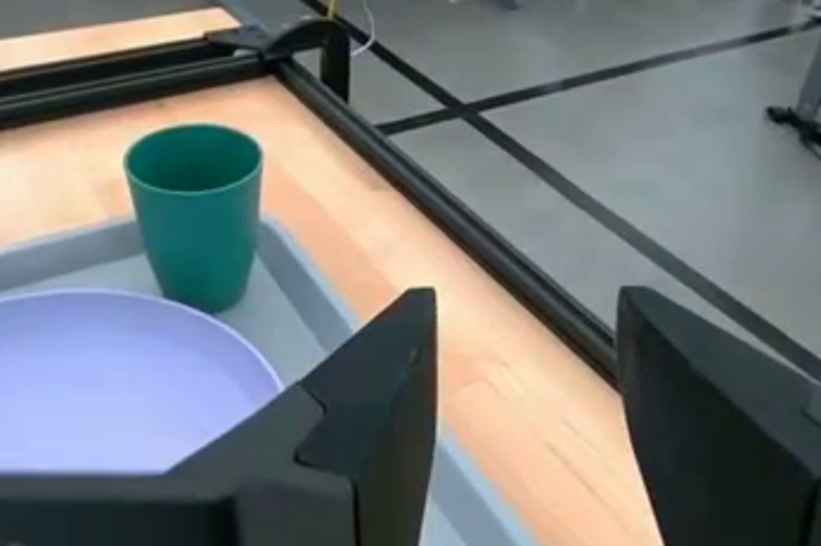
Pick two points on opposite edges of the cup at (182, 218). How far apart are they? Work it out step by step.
Actual size ≈ 6.8 cm
Edges: (138, 218), (259, 218)
Apparent size = 259 − 138 = 121 px
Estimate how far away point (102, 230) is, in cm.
50.1
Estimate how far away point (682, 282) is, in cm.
185.8
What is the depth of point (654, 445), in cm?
9.0
